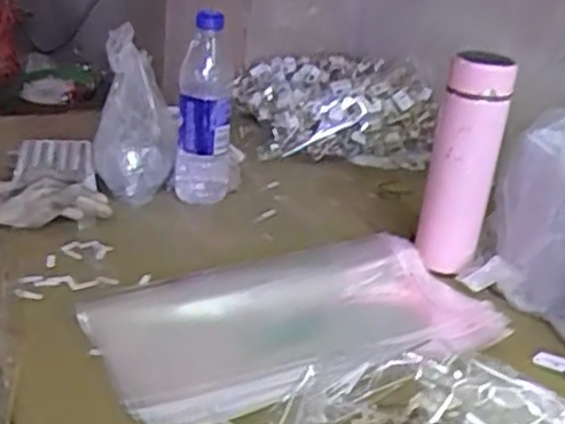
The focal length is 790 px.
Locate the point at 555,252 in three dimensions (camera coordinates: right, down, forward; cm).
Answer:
(25.2, 3.8, 75.0)

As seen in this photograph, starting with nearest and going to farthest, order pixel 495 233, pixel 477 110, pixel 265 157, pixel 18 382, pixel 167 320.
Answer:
1. pixel 18 382
2. pixel 167 320
3. pixel 477 110
4. pixel 495 233
5. pixel 265 157

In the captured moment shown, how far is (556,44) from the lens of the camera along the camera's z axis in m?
0.98

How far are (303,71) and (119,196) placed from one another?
1.399 feet

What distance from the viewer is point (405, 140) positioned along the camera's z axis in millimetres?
1105

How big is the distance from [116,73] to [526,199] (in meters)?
0.48

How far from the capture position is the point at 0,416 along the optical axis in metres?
0.59

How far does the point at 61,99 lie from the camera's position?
2748 mm

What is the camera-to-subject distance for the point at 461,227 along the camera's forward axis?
2.712 feet

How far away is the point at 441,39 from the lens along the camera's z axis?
109.6cm

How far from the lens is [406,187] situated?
1.04 m

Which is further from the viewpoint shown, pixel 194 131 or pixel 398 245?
pixel 194 131

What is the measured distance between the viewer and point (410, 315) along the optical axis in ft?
2.33

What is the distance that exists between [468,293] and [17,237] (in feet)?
1.56

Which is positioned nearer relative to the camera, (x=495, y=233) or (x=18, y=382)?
(x=18, y=382)

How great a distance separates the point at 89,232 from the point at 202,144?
168 millimetres

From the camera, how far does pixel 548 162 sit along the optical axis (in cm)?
76.0

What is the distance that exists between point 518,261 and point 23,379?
47.5 cm

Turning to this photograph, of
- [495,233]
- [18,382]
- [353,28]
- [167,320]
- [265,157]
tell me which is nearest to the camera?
[18,382]

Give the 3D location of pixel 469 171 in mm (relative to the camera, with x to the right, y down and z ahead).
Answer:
(184, -40, 797)

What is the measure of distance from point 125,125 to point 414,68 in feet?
1.40

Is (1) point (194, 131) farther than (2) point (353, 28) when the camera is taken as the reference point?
No

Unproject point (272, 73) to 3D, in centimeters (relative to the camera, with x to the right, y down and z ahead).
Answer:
(-1.7, -21.6, 124.1)
